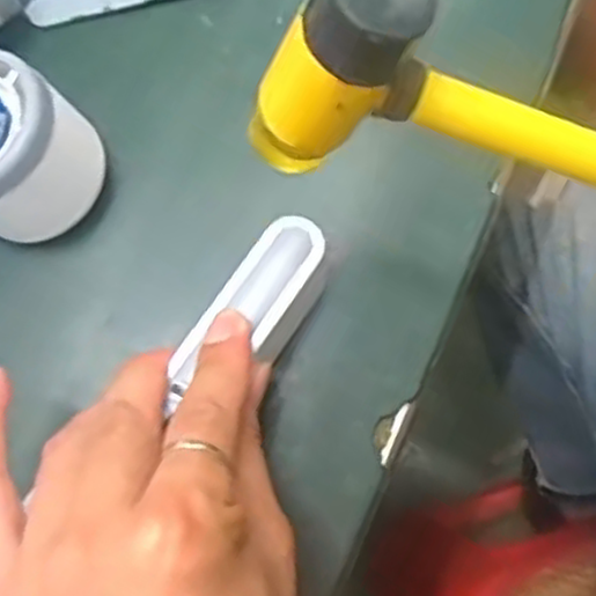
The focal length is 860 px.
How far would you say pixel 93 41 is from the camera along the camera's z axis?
377 millimetres

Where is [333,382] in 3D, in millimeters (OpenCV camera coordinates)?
(15, 34, 338)

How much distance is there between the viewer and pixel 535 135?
0.20m

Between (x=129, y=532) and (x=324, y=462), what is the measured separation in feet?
0.37

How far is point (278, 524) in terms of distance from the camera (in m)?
0.27

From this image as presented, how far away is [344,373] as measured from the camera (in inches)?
13.36

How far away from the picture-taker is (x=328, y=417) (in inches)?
13.15

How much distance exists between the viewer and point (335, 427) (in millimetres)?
333

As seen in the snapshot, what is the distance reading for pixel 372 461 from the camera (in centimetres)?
33.0

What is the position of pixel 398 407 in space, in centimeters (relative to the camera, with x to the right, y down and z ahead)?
(4.0, 4.3, 33.5)

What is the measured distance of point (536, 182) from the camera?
56.6cm

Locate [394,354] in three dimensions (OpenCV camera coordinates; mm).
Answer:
(39, 23, 342)

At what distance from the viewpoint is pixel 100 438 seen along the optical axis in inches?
10.45

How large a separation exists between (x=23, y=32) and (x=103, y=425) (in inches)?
7.80
